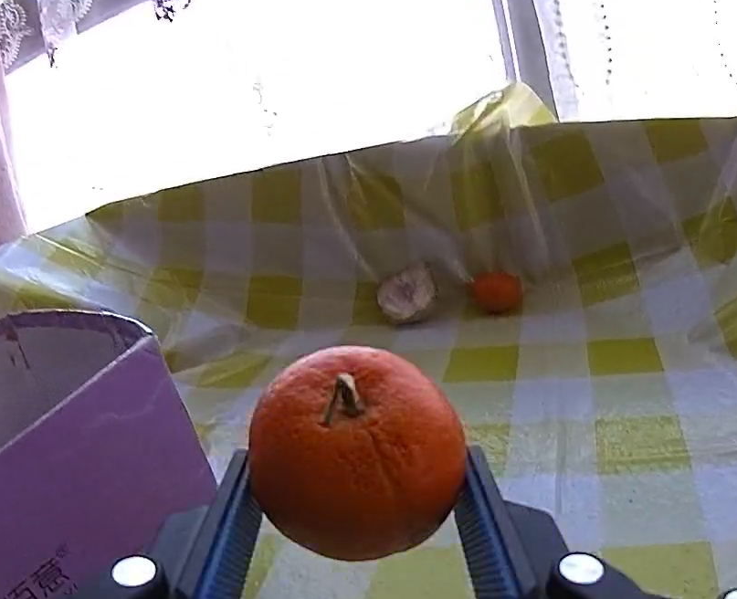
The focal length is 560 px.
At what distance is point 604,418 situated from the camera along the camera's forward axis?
1.117 feet

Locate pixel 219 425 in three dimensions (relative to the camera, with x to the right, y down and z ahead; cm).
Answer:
(-11.9, 10.1, 43.4)

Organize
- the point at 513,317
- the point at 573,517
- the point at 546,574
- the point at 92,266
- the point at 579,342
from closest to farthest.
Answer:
1. the point at 546,574
2. the point at 573,517
3. the point at 579,342
4. the point at 513,317
5. the point at 92,266

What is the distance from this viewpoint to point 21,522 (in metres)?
0.213

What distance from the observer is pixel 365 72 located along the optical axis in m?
0.600

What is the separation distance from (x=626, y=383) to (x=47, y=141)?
76.9 centimetres

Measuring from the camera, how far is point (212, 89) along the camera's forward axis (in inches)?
24.72

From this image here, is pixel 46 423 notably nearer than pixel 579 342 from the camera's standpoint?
Yes

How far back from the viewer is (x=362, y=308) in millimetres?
580

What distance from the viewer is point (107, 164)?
27.22 inches

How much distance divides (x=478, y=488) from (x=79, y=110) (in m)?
0.764

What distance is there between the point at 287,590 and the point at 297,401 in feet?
0.669

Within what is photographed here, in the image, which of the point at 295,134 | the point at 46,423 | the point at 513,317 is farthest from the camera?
the point at 295,134

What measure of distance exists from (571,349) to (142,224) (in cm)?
48.1

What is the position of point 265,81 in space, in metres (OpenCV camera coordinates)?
(-0.118, -0.252, 0.610)

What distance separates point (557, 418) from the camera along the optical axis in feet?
1.157

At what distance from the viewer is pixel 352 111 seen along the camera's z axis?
0.597m

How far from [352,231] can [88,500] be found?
0.389 metres

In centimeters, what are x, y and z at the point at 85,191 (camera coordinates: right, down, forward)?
(-39.4, -15.5, 71.0)

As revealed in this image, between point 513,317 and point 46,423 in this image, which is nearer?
point 46,423

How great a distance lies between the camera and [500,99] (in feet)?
1.696

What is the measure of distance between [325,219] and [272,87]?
0.178 m
